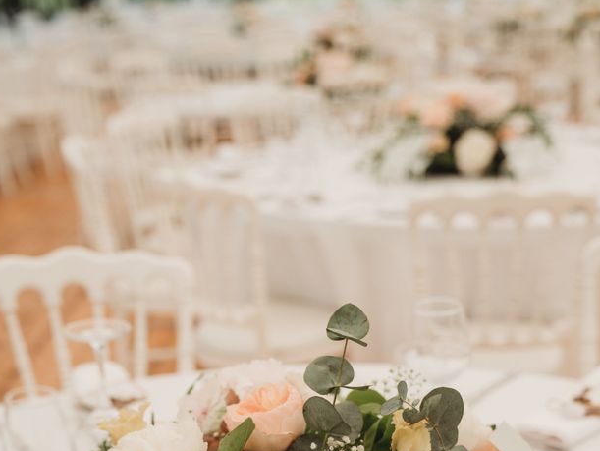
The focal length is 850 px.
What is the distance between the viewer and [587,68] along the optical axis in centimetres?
534

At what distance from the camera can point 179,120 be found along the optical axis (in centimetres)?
585

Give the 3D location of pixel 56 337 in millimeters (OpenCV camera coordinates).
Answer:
(-571, 263, 2005)

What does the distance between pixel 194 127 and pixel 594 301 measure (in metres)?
4.43

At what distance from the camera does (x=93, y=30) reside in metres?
11.3

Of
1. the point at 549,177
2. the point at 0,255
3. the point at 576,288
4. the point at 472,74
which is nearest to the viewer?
the point at 576,288

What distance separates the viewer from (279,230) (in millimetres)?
2908

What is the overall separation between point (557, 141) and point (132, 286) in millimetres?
2201

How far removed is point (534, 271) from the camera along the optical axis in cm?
267

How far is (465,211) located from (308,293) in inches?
35.0

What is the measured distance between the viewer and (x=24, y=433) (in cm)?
148

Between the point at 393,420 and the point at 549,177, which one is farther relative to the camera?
the point at 549,177

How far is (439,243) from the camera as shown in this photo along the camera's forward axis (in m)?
2.64

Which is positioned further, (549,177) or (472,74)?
(472,74)

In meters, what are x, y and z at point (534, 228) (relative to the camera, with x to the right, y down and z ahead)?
(0.71, 0.01, 2.57)

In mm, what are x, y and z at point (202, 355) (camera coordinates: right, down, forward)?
(-318, 424, 2796)

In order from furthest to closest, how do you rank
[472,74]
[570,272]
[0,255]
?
[472,74] > [0,255] > [570,272]

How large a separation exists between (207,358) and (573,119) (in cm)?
590

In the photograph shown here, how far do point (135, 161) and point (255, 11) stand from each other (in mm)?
6504

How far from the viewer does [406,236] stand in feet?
8.77

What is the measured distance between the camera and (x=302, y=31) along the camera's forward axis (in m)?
10.8

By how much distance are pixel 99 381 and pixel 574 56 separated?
7.10m

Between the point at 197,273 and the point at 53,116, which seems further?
the point at 53,116
